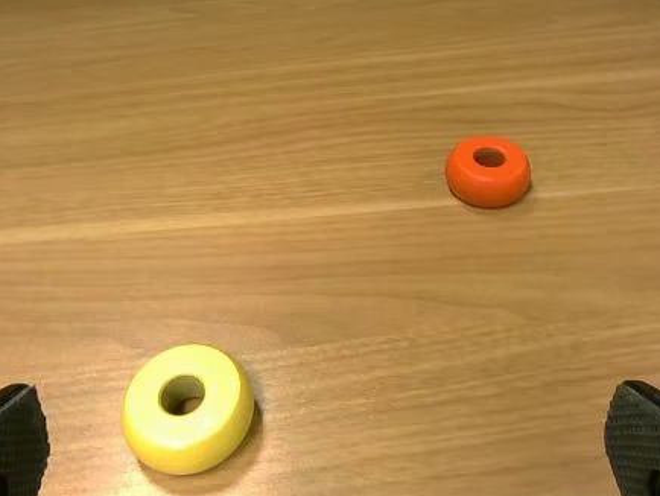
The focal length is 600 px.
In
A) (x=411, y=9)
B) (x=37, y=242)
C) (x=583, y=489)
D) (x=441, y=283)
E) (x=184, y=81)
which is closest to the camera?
(x=583, y=489)

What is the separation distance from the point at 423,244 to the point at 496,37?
0.745 ft

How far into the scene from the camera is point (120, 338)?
262mm

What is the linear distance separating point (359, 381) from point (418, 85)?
228 millimetres

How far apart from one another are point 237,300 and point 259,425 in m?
0.063

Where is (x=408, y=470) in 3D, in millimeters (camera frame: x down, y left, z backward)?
(79, -28, -217)

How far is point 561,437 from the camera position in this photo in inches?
8.76

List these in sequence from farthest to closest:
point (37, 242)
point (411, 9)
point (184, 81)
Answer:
point (411, 9)
point (184, 81)
point (37, 242)

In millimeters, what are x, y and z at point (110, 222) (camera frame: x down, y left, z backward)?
(-14, 117, -315)

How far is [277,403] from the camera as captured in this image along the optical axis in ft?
0.778

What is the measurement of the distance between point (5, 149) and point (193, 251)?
0.165 meters

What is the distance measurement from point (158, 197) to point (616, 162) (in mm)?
256

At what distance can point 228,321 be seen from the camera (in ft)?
0.872

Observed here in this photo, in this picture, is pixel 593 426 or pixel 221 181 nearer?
pixel 593 426

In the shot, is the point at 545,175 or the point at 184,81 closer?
the point at 545,175

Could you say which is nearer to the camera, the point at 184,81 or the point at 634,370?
the point at 634,370

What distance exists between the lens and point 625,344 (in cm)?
24.9

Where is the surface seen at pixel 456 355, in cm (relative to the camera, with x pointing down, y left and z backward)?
(4.4, -5.2, -24.9)

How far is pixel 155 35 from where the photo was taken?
1.532 ft

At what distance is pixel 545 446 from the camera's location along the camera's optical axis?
0.220 metres

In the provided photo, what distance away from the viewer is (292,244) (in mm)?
298

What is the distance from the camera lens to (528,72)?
402mm

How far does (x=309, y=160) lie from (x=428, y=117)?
0.083m
